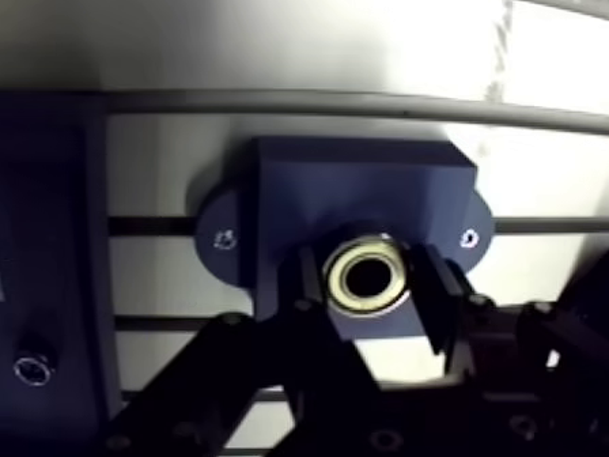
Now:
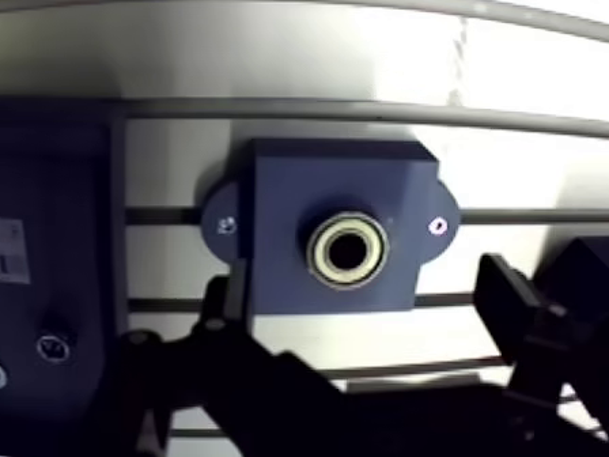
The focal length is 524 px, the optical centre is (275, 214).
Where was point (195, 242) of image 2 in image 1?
[188, 256]
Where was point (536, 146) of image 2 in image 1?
[578, 148]
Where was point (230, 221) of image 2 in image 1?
[229, 234]
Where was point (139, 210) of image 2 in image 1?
[124, 219]
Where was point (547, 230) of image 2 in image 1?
[583, 239]
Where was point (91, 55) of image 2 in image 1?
[64, 39]
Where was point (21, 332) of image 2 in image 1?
out of view
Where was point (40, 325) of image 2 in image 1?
[17, 346]
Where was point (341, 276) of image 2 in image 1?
[360, 304]
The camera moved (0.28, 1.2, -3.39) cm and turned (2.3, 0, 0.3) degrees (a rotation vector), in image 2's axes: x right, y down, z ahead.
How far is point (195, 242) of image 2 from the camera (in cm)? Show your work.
In image 1: (188, 256)
Lens distortion: small
With the camera's turn undone = (188, 256) rotated by (-2.3, 0, -0.3) degrees = (188, 278)
Shift in y = 278 − 242 = 36 px
Pixels from centre = 278 − 214 = 64 px
Depth = (focal length × move down − pixels from centre × move ahead) ÷ shift = (524 × 1.2 − 64 × (-3.39)) ÷ 36 = (628.8 − (-216.96)) ÷ 36 = 845.76 ÷ 36 = 23.5 cm
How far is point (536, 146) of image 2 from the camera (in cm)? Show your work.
In image 1: (578, 148)
Lens distortion: too large to triangulate
Estimated depth ≈ 23.0 cm
